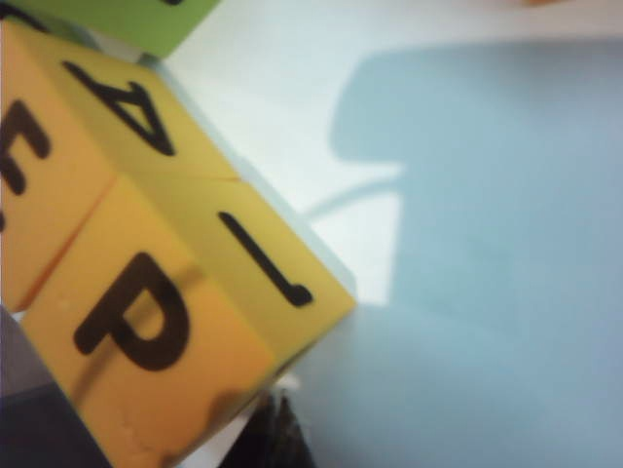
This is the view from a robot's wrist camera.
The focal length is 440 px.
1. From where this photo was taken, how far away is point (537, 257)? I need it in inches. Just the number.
4.3
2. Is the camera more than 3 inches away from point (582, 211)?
Yes
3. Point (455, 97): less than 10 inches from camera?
Yes
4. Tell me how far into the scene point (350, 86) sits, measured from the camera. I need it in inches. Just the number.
4.9
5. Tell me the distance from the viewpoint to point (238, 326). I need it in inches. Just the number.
3.4
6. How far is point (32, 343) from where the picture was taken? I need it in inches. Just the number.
4.2
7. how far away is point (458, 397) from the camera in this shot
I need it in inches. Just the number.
4.7
